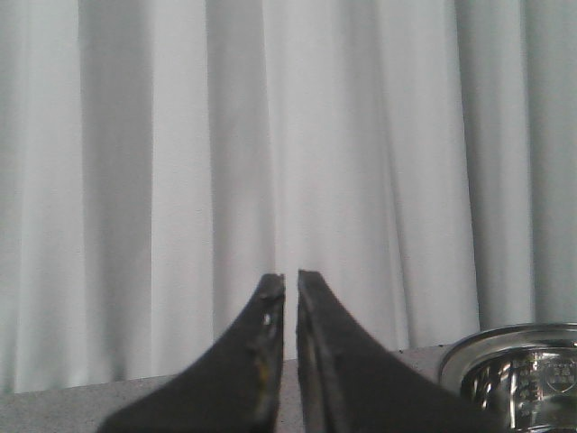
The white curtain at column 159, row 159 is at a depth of 24 inches.
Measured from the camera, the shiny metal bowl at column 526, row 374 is 15 inches away.
